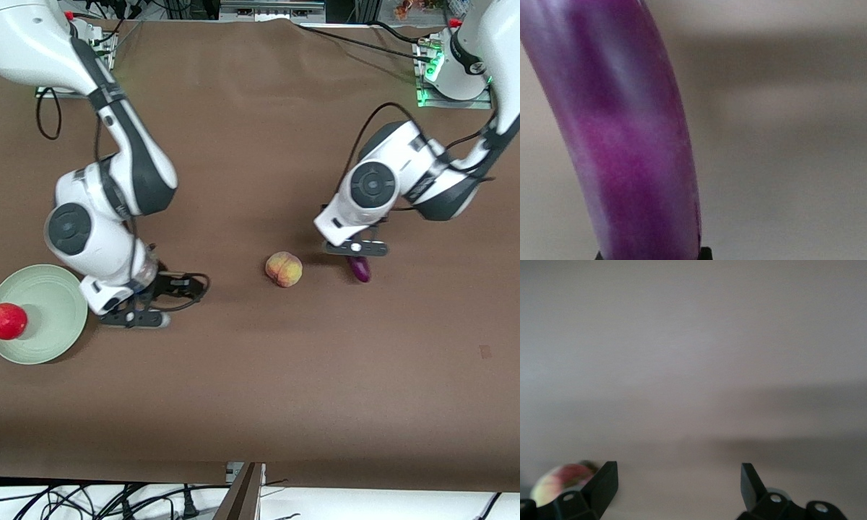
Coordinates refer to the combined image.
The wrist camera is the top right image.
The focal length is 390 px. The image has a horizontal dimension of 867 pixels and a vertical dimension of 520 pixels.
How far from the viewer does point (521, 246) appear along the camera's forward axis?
0.270 metres

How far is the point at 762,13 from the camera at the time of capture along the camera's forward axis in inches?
7.93

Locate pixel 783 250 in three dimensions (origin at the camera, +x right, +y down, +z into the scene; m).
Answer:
(0.060, 0.080, 0.259)

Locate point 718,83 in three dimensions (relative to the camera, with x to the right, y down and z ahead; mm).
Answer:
(14, -26, 217)

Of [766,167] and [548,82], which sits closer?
[548,82]

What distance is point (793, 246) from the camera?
0.845 feet

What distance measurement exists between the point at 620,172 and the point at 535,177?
6.69 inches

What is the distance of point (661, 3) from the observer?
0.202 metres

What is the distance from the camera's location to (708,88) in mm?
219

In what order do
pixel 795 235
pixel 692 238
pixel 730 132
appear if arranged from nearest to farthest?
pixel 692 238 < pixel 730 132 < pixel 795 235

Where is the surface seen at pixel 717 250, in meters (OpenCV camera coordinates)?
(0.016, 0.081, 0.262)

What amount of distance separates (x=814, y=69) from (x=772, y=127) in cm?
4.0

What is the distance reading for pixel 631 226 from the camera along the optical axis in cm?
10.8

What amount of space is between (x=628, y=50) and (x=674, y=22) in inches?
4.78

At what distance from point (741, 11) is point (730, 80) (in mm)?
38

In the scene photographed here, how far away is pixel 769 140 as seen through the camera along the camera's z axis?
0.229m

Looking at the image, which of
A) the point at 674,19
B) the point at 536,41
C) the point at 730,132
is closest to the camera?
the point at 536,41

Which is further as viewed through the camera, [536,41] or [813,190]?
[813,190]

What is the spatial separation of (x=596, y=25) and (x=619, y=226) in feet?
0.183

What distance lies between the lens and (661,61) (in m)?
0.098

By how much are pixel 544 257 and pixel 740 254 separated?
0.455 feet

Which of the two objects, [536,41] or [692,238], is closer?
[536,41]

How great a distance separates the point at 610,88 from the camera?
91 mm
